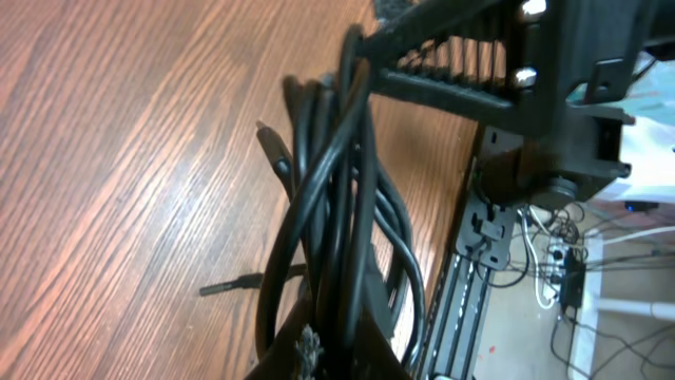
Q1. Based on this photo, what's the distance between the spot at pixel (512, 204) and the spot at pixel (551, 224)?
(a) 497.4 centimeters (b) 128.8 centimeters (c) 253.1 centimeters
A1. (b) 128.8 centimeters

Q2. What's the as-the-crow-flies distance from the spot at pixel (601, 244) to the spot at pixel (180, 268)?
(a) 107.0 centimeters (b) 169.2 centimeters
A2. (b) 169.2 centimeters

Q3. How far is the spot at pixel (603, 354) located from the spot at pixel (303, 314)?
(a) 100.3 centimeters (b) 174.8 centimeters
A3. (b) 174.8 centimeters

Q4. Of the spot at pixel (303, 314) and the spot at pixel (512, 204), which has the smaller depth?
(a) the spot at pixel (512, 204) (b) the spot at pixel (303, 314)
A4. (b) the spot at pixel (303, 314)

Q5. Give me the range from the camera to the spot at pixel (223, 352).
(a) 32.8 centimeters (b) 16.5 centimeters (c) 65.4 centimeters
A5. (a) 32.8 centimeters

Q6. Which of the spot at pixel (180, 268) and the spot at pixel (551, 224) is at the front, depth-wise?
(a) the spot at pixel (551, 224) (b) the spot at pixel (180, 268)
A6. (b) the spot at pixel (180, 268)

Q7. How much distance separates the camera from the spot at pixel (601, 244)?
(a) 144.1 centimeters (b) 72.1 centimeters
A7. (a) 144.1 centimeters

